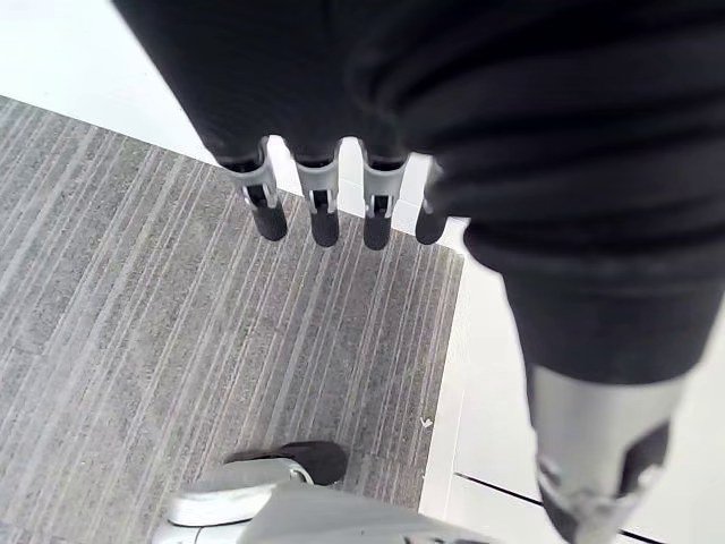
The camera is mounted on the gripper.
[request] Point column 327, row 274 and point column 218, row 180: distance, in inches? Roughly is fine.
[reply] Around 11 inches.
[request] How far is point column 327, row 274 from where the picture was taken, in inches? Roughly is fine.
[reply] Around 26 inches.
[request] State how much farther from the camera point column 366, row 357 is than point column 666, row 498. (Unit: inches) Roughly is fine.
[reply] Around 17 inches.
